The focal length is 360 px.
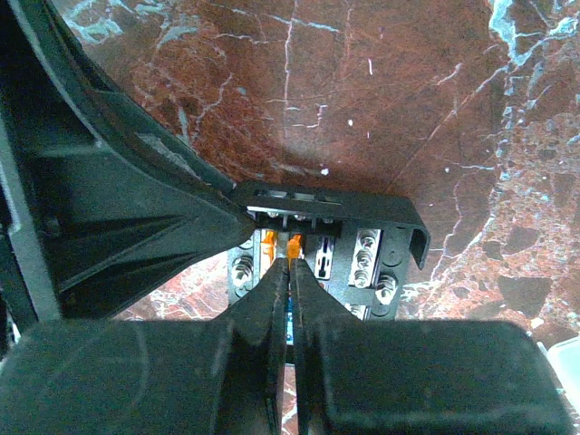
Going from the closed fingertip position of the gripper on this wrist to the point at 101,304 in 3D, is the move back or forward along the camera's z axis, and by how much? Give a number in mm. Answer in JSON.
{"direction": "back", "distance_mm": 33}

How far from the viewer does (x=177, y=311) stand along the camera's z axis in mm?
214

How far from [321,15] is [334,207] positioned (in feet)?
0.247

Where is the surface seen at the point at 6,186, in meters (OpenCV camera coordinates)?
(-0.057, -0.007, 0.071)

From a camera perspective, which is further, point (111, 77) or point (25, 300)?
point (111, 77)

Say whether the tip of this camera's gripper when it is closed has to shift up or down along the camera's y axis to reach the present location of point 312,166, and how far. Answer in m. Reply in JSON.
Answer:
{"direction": "up", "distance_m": 0.043}

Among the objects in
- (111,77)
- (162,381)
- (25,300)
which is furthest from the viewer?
(111,77)

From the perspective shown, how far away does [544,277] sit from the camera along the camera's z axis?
17.5 cm

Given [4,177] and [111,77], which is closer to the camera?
[4,177]

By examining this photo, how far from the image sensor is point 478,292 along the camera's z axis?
183mm

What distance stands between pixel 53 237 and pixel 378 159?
126 millimetres

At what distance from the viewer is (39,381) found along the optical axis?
0.097ft

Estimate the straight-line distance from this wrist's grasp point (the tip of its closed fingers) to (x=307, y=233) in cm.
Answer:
1.7

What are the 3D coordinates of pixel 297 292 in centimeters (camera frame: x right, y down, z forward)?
(0.1, 2.0, 10.2)

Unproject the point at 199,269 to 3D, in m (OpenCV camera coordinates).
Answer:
(-0.052, 0.027, 0.198)

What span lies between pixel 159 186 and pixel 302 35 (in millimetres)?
86

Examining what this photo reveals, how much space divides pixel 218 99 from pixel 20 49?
0.313 feet

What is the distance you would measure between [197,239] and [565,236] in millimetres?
166

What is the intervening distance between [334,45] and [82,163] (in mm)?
105

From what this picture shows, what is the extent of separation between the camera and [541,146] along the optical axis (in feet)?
0.490

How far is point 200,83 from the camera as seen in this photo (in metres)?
0.155

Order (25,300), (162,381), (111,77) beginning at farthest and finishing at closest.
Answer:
(111,77), (25,300), (162,381)

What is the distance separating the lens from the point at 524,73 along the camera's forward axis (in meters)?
0.139

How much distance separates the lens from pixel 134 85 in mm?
159

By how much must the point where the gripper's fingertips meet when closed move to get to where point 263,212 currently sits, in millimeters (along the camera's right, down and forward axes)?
(-7, -21, 4)

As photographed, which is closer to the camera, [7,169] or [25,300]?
[7,169]

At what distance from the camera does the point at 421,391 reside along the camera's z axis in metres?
0.029
